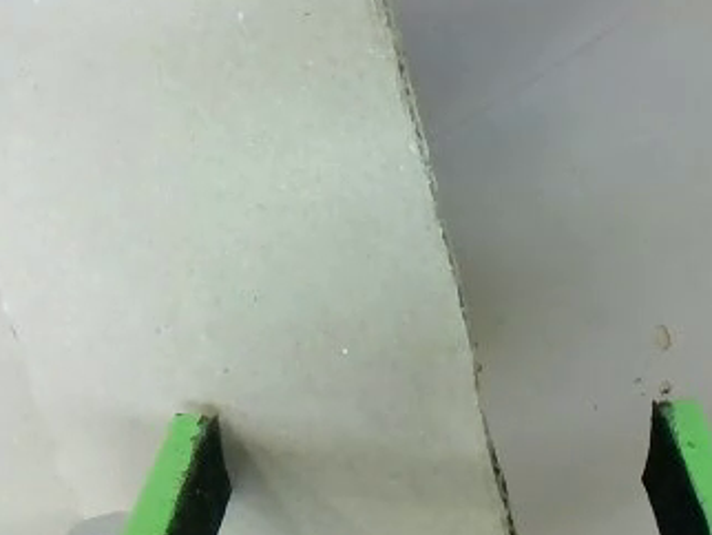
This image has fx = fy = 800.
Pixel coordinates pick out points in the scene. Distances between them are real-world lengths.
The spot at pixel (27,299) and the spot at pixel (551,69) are 200 mm apart.
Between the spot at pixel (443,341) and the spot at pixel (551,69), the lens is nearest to the spot at pixel (443,341).
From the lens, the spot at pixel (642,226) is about 294 mm away.
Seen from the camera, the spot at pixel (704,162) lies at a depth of 291 mm.
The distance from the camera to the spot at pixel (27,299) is 169 mm.
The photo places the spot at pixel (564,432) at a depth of 310 mm.
